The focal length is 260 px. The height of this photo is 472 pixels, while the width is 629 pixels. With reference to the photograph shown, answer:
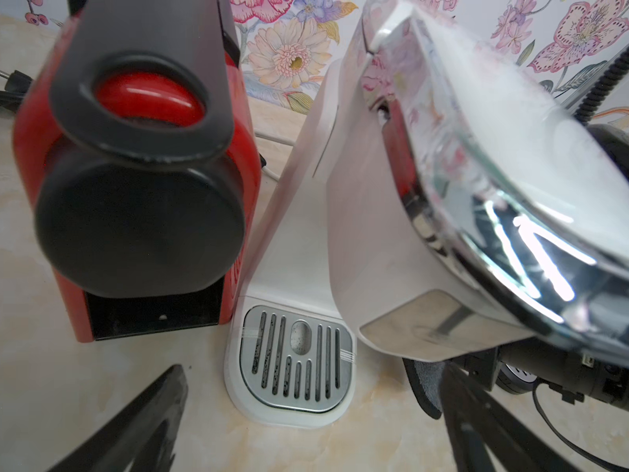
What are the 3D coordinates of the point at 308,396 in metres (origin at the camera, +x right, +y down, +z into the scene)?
(-0.005, 0.119, 0.214)

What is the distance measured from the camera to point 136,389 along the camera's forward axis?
19.1 cm

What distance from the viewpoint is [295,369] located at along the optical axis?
220 millimetres

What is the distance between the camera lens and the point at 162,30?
0.08 metres

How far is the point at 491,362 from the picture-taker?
0.16 metres

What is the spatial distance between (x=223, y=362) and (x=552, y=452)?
0.694 ft

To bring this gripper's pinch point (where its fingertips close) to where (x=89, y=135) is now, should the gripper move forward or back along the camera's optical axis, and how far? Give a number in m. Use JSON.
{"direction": "back", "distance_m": 0.041}

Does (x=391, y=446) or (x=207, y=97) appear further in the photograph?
(x=391, y=446)

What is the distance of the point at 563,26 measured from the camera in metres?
0.49

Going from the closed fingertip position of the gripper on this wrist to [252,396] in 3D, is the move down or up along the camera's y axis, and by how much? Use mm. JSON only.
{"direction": "down", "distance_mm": 63}

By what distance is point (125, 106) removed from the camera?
0.07m

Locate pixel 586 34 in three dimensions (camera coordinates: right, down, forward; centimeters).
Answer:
(53.1, -36.9, 50.6)

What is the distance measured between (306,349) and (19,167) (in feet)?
0.68

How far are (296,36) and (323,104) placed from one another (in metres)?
0.37

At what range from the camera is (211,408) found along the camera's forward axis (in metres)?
0.20

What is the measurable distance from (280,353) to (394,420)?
0.432ft

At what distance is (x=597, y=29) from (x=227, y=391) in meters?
0.84

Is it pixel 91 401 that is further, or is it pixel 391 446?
pixel 391 446

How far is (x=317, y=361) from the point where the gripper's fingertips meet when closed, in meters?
0.14

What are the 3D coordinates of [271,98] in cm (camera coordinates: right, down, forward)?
(-8.1, -24.5, 49.8)

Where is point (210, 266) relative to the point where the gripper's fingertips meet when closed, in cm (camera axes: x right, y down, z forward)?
(-4.1, -3.7, 0.9)

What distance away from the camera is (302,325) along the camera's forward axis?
0.25m

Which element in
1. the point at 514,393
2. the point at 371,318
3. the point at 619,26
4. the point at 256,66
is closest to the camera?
the point at 371,318

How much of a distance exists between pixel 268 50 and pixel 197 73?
0.43 metres

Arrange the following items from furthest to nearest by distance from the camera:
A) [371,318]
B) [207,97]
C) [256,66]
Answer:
1. [256,66]
2. [371,318]
3. [207,97]

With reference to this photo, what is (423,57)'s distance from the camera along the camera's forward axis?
0.263 feet

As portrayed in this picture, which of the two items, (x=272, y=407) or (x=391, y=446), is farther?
(x=391, y=446)
